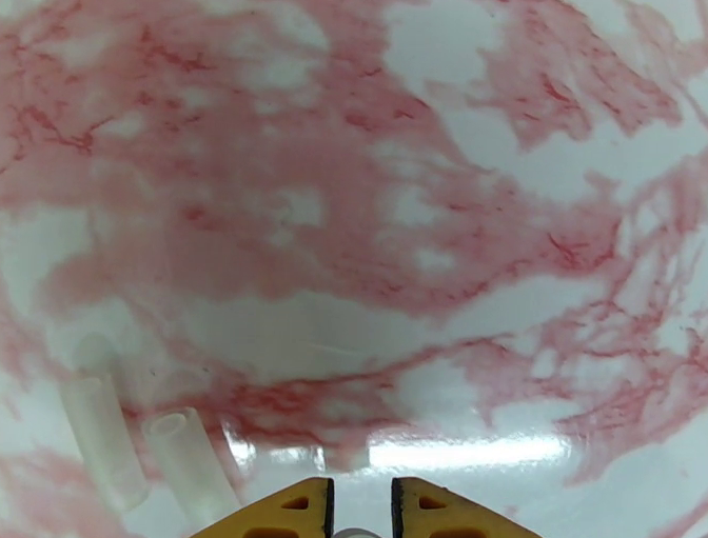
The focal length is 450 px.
Distance of the spot at (x=122, y=168) from the lens? Round it.
9 centimeters
Please compute the straight-line distance between the spot at (x=210, y=72) and the spot at (x=704, y=485). Round it.
24 centimeters
How far is the spot at (x=452, y=46) away from the spot at (x=340, y=392)? Round it.
8 centimeters
I need to know which of the spot at (x=704, y=485) and the spot at (x=269, y=386) is farther from the camera.
the spot at (x=704, y=485)
